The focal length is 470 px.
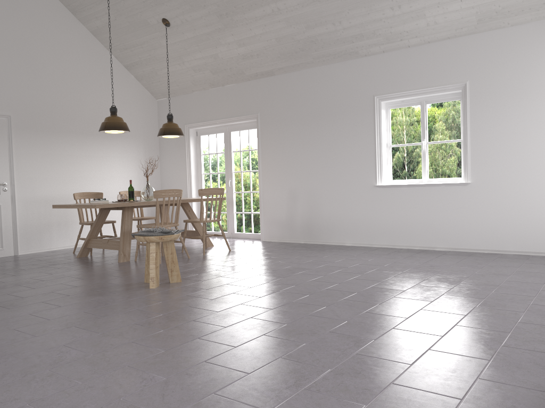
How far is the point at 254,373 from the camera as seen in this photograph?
226cm

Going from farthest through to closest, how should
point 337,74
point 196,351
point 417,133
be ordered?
point 337,74
point 417,133
point 196,351

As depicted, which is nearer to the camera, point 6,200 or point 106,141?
point 6,200

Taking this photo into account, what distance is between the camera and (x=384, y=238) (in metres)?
6.49

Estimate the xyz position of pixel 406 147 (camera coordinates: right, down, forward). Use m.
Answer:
(1.84, -0.77, 6.45)

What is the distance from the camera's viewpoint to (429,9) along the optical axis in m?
5.57

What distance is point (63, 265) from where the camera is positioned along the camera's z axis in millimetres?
5864

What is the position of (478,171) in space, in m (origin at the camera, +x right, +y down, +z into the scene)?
(2.50, -0.40, 5.72)

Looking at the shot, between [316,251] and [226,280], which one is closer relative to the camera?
[226,280]

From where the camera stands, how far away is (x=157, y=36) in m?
7.52

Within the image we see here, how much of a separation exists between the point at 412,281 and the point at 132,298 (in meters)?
2.44

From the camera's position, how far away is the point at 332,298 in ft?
12.1

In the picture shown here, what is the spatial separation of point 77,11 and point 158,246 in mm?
5187

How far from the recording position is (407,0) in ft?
18.2

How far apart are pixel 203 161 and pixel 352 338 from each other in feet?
21.2

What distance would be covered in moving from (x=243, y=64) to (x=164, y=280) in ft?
13.4

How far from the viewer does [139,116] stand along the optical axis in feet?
28.8

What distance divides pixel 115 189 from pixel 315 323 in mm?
6224

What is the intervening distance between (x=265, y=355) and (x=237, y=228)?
5895 millimetres

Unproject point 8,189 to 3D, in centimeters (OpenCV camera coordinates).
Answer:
(-387, -21, 691)

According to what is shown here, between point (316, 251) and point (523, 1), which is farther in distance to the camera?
point (316, 251)

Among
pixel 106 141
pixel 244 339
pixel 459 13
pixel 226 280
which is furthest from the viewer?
pixel 106 141

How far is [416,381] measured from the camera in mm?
2105
